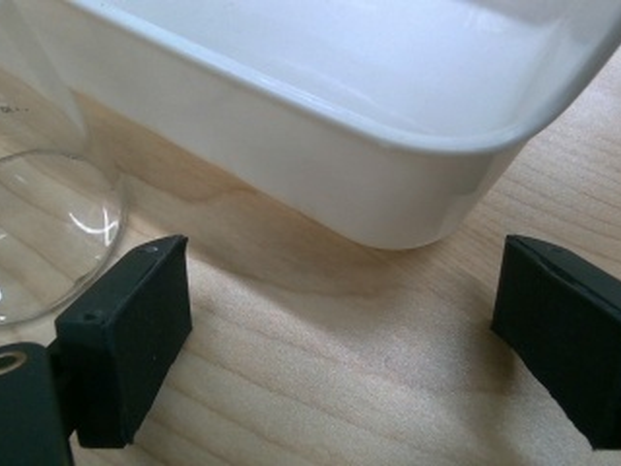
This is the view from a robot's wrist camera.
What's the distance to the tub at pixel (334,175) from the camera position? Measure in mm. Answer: Close to 78 millimetres.
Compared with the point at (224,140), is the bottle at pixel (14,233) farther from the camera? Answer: Yes.
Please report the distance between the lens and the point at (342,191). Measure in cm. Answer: The camera is 8.2 centimetres from the point at (342,191).
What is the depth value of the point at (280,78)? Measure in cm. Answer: It's 14.1 centimetres away.
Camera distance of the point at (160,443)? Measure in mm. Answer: About 89 millimetres.
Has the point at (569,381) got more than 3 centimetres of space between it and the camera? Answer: Yes.
